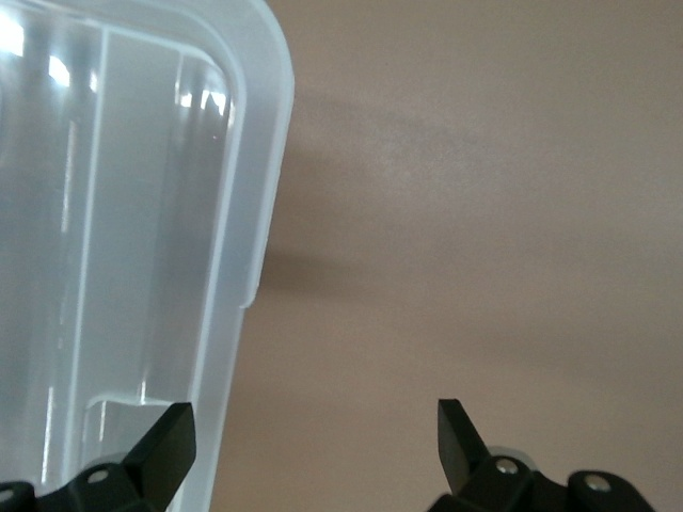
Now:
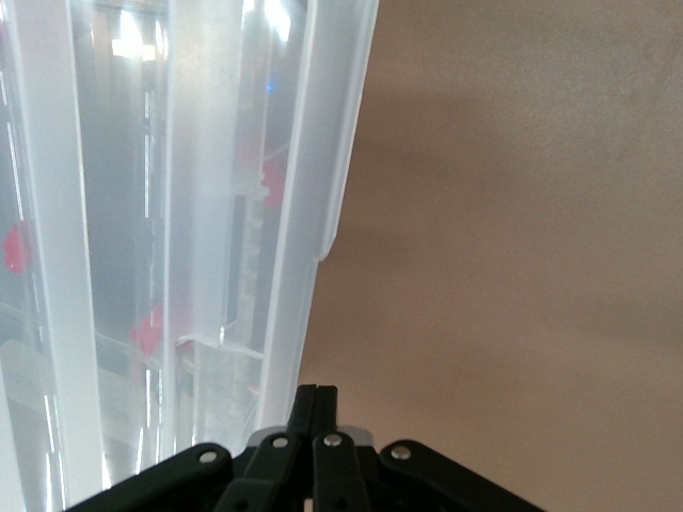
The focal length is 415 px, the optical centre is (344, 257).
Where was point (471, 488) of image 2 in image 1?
on the gripper
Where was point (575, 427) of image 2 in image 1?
[262, 434]
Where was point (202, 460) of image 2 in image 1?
on the gripper
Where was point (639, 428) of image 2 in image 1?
[309, 427]
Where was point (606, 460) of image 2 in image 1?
[290, 460]
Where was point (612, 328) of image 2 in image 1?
[276, 343]
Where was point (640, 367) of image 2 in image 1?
[302, 375]
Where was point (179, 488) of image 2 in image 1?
on the gripper
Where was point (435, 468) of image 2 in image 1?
on the gripper
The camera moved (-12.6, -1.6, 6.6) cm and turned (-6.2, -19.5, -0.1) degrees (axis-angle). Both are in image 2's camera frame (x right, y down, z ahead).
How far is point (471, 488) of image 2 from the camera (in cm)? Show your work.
Match in image 1: it moves with the camera, so can't triangulate
Depth ~ 9.5 cm
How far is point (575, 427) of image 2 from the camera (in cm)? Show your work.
Match in image 1: (262, 434)
Lens distortion: small
Without the rotation = (262, 434) rotated by (6.2, 19.5, 0.1) degrees = (405, 382)
Disparity in x = 405 - 575 = -170 px
Pixels from centre = 405 - 344 = 61 px
Depth = (focal length * move right - pixels from centre * move ahead) / disparity = (415 * (-12.6) - 61 * 6.6) / (-170) = (-5229 - 402.6) / (-170) = -5631.6 / (-170) = 33.1 cm
